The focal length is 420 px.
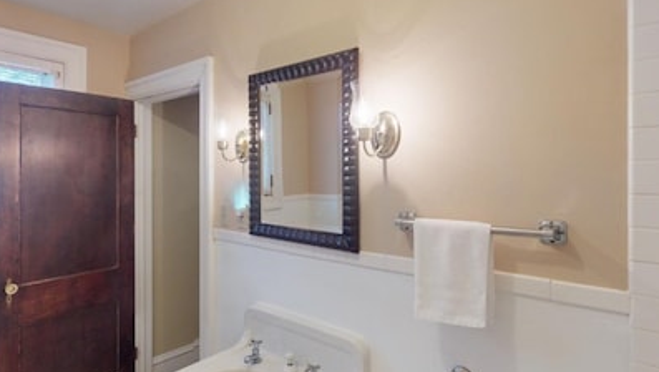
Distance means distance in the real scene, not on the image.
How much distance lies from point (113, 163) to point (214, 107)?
2.79 feet

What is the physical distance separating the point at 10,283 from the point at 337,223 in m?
1.73

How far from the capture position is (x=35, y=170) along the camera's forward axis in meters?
2.05

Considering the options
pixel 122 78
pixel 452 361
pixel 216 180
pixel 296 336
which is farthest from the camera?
pixel 122 78

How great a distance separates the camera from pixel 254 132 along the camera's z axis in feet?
6.15

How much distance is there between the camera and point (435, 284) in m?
1.28

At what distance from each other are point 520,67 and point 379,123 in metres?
0.46

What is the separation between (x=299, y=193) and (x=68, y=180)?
1.41 metres

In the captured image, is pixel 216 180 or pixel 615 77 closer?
pixel 615 77

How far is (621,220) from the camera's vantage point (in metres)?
1.10

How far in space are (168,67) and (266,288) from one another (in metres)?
1.40

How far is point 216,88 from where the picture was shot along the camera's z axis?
2.06m

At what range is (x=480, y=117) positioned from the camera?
4.26 ft

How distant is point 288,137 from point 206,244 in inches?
30.7

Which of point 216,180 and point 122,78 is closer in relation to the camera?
point 216,180

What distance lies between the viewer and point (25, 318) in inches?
80.4

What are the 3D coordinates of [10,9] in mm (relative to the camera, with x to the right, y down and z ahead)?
(-1747, -966, 2068)

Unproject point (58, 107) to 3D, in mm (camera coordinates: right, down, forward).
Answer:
(-1504, -436, 2139)

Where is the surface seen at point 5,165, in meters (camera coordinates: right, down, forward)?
(-1.64, -0.10, 1.93)

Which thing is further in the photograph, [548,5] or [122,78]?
[122,78]

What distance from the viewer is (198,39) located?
2152 mm

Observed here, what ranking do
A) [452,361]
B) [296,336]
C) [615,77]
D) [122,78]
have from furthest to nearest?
[122,78] > [296,336] > [452,361] > [615,77]

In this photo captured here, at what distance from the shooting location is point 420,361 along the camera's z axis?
1.42 metres
